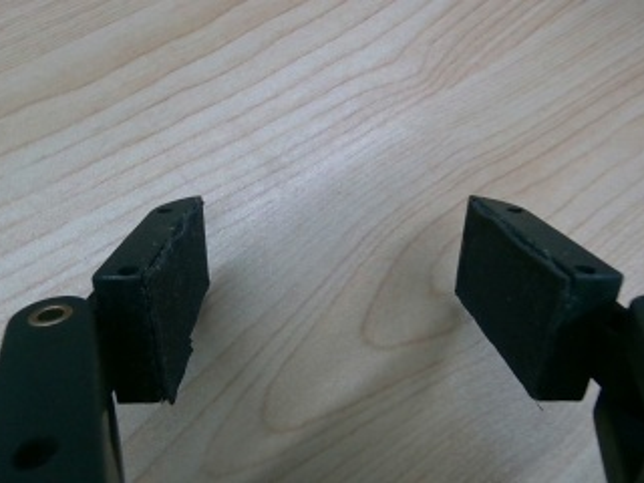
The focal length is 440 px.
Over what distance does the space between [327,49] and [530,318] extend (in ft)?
0.35

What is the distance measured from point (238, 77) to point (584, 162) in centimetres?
10.7

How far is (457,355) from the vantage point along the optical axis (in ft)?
0.35

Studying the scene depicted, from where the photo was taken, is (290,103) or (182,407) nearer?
(182,407)

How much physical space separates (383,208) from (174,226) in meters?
0.06

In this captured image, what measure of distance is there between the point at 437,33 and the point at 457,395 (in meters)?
0.12

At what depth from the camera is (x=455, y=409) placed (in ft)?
0.33

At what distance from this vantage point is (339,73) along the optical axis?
13.8 cm

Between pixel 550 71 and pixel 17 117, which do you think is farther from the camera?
pixel 550 71

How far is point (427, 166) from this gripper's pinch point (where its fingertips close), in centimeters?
3.8

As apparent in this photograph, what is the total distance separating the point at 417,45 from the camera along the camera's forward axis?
0.15 m

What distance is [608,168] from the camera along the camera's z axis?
0.13 metres

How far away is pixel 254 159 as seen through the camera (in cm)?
12.4

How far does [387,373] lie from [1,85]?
13.9cm

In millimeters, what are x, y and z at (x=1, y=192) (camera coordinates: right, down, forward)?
(-87, -13, 114)

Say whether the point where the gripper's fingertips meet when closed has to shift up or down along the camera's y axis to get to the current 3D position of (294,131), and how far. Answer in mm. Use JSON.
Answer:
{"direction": "up", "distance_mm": 34}

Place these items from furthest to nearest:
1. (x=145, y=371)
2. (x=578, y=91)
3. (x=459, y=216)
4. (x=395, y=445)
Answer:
(x=578, y=91) → (x=459, y=216) → (x=395, y=445) → (x=145, y=371)

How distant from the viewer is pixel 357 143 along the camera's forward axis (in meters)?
0.13

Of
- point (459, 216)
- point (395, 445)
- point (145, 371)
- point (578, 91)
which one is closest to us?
point (145, 371)

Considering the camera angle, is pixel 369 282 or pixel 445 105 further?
pixel 445 105

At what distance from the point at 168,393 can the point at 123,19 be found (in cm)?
12.7

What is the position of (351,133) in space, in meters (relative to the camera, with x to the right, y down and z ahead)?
(0.008, -0.032, 0.130)

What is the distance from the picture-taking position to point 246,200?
119 millimetres

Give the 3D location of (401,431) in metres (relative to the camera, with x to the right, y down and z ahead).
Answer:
(0.018, 0.043, 0.098)

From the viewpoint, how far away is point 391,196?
0.12m

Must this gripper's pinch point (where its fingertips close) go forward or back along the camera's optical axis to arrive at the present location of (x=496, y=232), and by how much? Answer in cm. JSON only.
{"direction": "back", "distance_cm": 2.6}

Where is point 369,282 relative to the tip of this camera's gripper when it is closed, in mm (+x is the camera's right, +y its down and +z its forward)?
(7, 8, 0)
